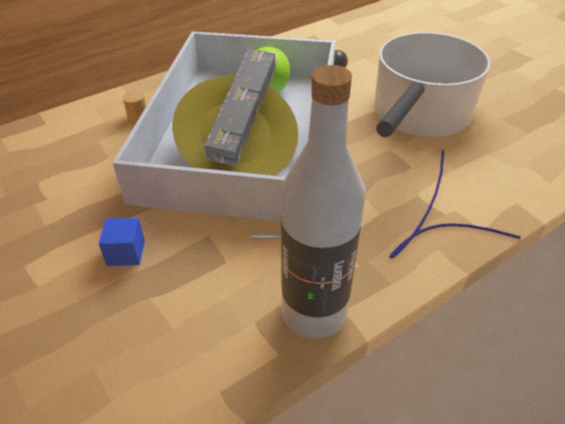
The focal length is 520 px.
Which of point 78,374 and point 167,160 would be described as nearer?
point 78,374

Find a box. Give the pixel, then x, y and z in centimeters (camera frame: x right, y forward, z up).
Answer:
[240,108], at (-6.0, 74.6, 14.9)

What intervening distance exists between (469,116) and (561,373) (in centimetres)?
76.7

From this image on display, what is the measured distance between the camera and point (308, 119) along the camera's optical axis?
2.845ft

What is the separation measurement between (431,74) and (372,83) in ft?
0.342

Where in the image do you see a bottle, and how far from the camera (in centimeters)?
[321,215], 44.2 centimeters

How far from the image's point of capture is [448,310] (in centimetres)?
137.6

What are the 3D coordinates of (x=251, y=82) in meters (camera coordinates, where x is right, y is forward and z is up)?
(-0.047, 0.771, 0.192)

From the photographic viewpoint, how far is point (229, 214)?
0.706 metres

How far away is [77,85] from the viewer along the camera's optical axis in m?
1.082

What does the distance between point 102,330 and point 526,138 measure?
0.689 meters

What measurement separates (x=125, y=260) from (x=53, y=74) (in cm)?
58.9

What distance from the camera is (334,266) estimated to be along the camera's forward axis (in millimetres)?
489

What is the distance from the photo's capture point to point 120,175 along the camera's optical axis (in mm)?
687

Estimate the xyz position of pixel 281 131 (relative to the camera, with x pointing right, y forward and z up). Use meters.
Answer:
(-0.002, 0.801, 0.124)

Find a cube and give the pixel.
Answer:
(122, 241)

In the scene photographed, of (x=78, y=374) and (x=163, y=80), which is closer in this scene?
(x=78, y=374)

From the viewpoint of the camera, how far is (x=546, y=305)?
1389 mm

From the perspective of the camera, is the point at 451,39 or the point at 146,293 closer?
the point at 146,293

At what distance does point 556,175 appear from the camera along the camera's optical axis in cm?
77.0
